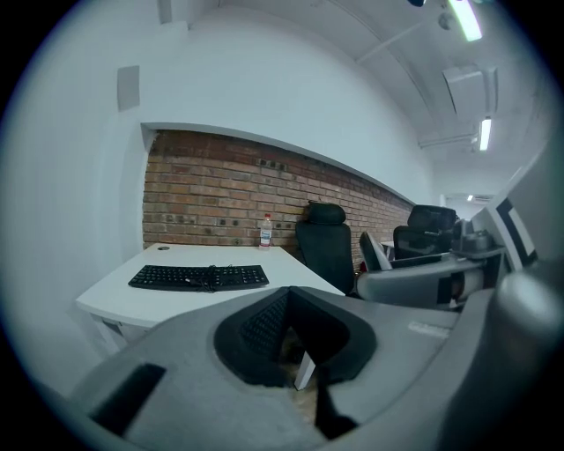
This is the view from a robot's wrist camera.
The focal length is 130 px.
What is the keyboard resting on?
The keyboard is resting on a desk.
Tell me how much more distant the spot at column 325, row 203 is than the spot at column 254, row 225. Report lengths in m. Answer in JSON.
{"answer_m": 0.213}
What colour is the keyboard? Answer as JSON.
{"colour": "black"}
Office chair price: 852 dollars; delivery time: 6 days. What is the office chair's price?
The office chair's price is 852 dollars.
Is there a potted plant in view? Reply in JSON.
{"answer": "no"}
